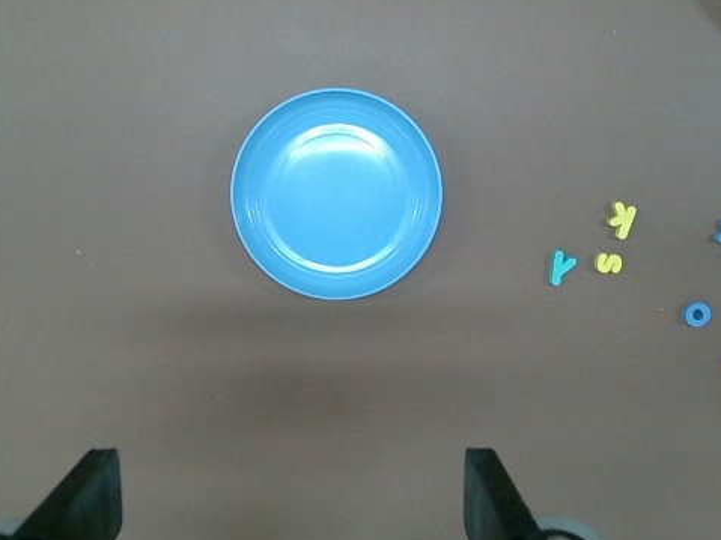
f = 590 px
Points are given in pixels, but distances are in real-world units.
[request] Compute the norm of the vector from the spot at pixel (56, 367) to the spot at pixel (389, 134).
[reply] 40.7 centimeters
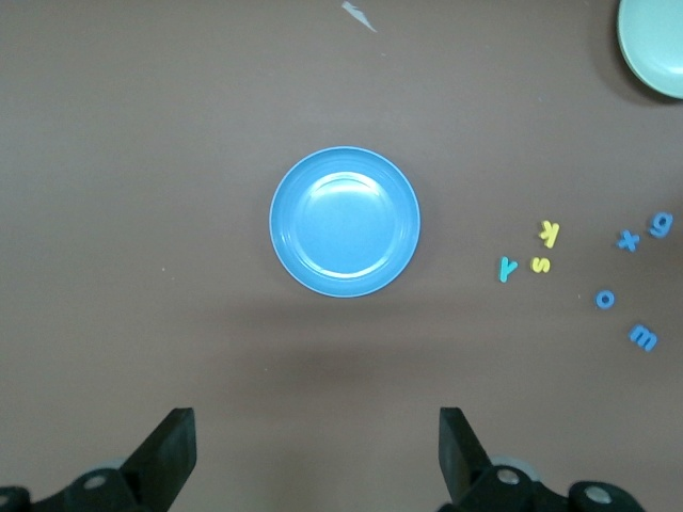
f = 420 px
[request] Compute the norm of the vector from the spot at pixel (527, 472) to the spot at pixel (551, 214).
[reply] 38.3 centimeters
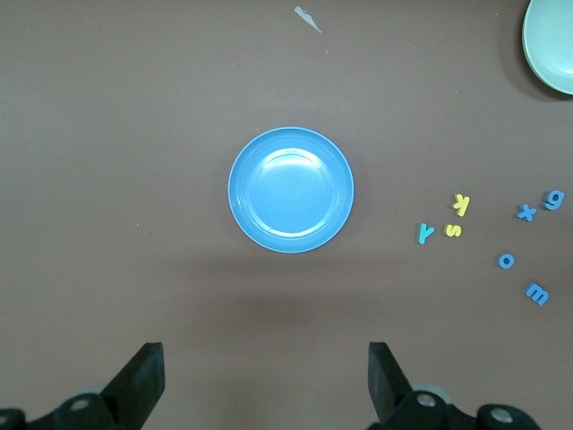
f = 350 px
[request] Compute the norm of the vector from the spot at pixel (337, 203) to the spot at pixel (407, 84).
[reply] 22.0 centimeters
